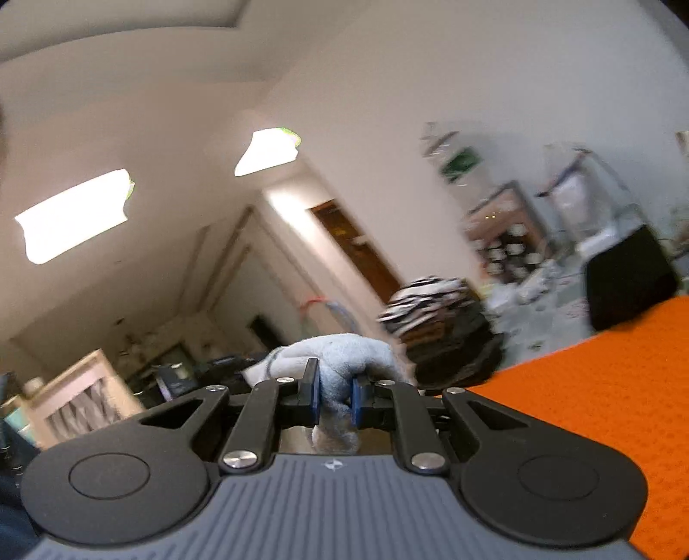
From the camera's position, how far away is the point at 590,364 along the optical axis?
533mm

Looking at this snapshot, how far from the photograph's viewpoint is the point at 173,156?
2.055 metres

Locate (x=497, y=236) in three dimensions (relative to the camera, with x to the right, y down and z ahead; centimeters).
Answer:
(61.5, -20.3, 111.0)

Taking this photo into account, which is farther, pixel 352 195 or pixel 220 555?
pixel 352 195

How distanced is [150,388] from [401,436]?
16.585 ft

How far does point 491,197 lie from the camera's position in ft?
3.723

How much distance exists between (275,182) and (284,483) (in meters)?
3.867

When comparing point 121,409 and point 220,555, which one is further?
point 121,409

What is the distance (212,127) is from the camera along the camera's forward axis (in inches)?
81.62

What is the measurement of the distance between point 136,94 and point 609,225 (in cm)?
232.2

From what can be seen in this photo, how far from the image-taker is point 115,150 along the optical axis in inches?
62.12

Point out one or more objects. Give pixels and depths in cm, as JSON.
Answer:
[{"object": "orange patterned mat", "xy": [603, 379], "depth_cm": 46.5}]

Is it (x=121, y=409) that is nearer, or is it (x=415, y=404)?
(x=415, y=404)

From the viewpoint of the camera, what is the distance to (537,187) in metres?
1.081

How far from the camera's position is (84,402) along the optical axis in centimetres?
187.0

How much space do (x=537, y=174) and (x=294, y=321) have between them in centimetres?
339.4

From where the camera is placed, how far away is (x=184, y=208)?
277.5 cm

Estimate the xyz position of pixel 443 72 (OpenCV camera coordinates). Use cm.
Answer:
(44.8, -91.5, 107.2)
